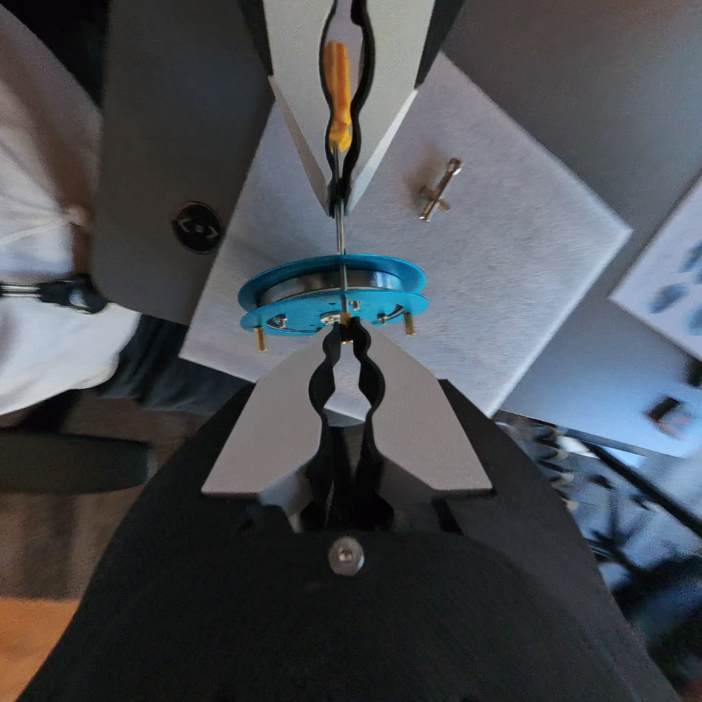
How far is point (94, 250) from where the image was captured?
0.205 metres

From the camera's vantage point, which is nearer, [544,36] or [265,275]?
[265,275]

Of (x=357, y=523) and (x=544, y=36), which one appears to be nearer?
(x=544, y=36)

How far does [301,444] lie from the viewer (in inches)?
2.94

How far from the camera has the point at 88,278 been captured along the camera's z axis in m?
0.220

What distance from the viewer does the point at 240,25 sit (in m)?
0.175

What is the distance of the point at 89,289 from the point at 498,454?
0.933 ft

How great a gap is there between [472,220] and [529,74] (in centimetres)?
10.0

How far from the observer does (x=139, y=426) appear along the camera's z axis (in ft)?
3.384

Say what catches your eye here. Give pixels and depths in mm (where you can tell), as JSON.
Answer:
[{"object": "blue assembly", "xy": [296, 315], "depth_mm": 167}, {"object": "screwdriver", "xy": [339, 95]}, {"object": "small brass standoff", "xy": [345, 320], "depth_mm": 140}, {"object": "foam", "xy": [494, 265], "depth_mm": 261}]

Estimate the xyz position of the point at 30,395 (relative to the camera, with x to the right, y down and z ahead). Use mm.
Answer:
(-277, 38, 255)

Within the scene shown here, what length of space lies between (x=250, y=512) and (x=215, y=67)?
0.247 m

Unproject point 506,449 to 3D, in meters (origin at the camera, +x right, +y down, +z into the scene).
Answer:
(0.039, 0.025, 0.073)

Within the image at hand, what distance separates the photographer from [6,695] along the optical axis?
1479mm

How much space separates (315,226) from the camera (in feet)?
0.734

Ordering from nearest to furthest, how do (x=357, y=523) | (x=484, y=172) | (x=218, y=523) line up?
(x=218, y=523) → (x=484, y=172) → (x=357, y=523)

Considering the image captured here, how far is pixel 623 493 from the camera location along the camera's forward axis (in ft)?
5.467

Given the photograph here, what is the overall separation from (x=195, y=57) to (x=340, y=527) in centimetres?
68.1
